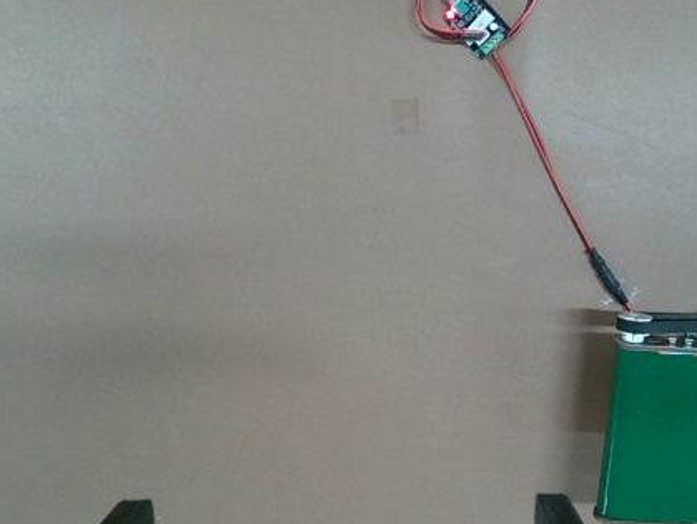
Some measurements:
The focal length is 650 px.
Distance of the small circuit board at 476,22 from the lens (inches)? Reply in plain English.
The small circuit board at 476,22 sits 20.8 inches from the camera.
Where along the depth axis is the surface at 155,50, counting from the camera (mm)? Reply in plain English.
The estimated depth of the surface at 155,50 from the camera is 553 millimetres.
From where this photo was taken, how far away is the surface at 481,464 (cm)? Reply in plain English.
The z-distance from the camera to the surface at 481,464 is 59.8 centimetres.
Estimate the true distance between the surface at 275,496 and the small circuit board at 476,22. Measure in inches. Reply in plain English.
From the surface at 275,496 to the small circuit board at 476,22 it is 18.2 inches.
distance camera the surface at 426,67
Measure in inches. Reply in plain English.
The surface at 426,67 appears at a camera distance of 21.5 inches.
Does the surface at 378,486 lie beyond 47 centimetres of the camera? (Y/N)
Y
